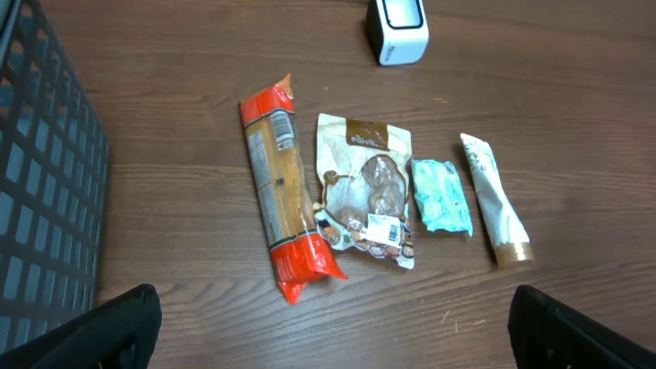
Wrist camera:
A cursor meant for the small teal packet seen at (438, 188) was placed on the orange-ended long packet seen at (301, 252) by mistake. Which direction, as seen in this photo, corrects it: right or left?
Right

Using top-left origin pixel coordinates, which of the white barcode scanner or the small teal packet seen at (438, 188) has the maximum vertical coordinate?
The small teal packet

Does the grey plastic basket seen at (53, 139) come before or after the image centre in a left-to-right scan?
Before

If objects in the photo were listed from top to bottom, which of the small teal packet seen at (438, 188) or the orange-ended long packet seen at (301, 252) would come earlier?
The small teal packet

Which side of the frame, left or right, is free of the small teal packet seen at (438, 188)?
Left

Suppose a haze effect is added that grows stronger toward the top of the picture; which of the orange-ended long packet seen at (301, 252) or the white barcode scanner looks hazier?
The white barcode scanner

